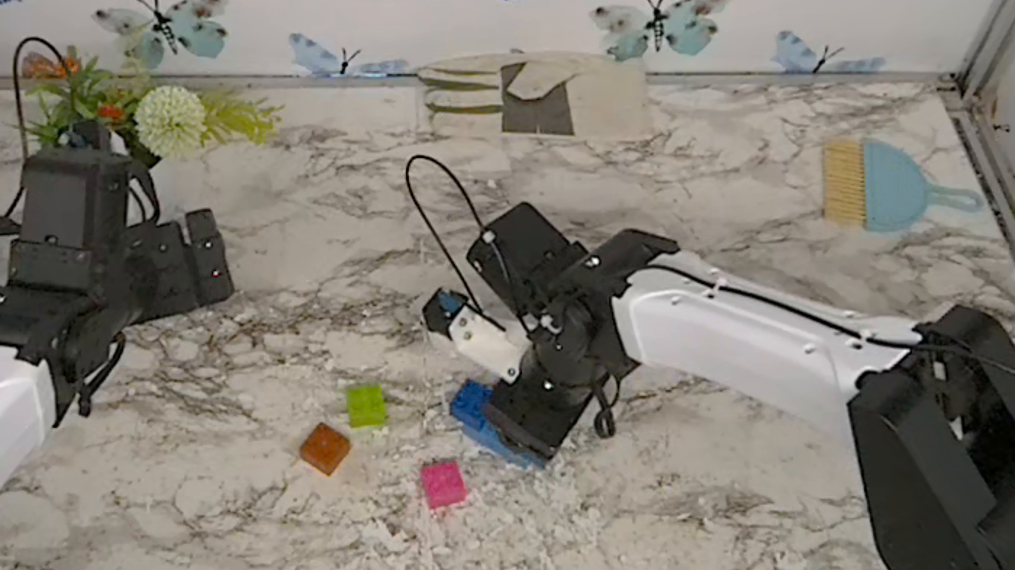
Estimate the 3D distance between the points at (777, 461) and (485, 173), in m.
0.41
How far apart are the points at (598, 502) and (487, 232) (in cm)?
29.7
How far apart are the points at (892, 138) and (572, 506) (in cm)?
57.2
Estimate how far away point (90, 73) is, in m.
0.99
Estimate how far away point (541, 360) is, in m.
0.80
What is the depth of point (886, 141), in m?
1.19
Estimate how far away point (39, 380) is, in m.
0.57
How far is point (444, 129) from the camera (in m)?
1.19
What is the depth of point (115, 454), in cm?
95.1
